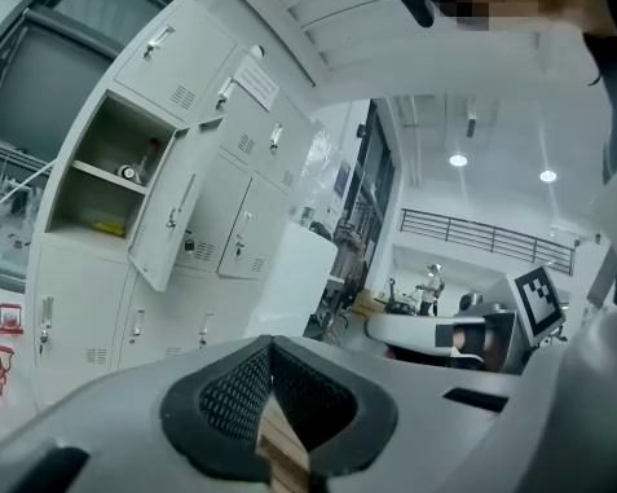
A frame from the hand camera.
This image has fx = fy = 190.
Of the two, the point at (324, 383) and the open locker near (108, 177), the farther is the open locker near (108, 177).
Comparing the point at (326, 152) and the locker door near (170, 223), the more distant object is the point at (326, 152).
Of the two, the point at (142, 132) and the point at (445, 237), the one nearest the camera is the point at (142, 132).
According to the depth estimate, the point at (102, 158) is 0.478m from the camera.
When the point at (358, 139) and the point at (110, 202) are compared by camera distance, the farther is the point at (358, 139).
